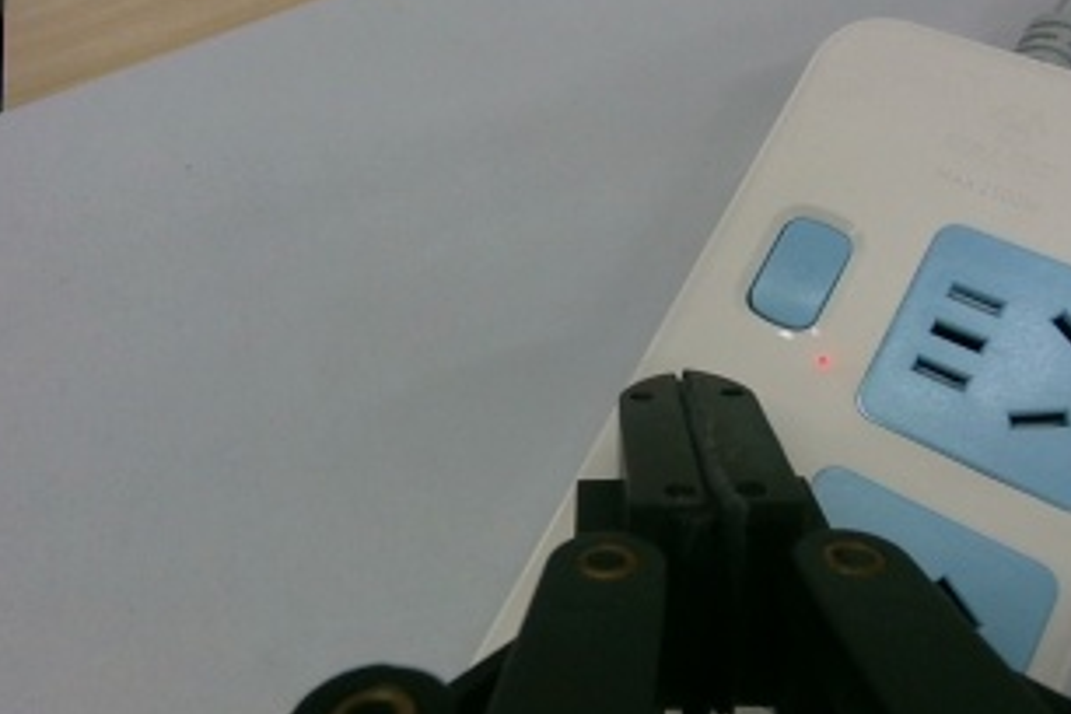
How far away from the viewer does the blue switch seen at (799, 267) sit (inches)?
around 4.6 inches
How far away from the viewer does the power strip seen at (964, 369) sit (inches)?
around 4.2 inches
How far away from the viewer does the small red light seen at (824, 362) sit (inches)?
around 4.4 inches
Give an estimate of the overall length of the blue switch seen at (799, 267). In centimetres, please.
around 1.8 centimetres
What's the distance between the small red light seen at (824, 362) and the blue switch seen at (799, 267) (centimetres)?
around 1.6 centimetres
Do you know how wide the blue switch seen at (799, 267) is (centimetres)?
around 1.1 centimetres
